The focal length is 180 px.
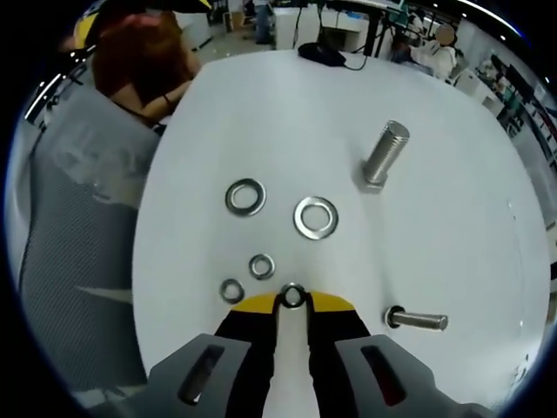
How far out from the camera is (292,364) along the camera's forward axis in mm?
101

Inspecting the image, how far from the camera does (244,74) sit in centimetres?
25.9

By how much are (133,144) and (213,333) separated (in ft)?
0.85

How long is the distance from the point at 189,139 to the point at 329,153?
165mm

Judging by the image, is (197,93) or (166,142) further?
(197,93)

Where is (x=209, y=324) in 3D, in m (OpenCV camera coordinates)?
(-0.058, 0.086, 0.115)

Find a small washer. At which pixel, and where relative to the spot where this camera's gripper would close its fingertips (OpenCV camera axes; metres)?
[292, 296], offset (0.002, -0.001, -0.002)

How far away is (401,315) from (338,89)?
0.956ft

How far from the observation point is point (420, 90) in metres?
0.26

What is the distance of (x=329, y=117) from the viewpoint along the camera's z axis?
198 millimetres

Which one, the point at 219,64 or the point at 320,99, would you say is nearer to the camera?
the point at 320,99

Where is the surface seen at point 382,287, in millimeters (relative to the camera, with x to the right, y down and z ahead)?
(76, 59, 122)

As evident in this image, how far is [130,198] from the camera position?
0.18 metres

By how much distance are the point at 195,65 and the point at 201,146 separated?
26.61 inches

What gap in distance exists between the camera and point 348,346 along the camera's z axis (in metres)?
0.06

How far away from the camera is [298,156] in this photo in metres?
0.17

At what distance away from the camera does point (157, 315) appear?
11.5cm

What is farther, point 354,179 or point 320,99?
point 320,99
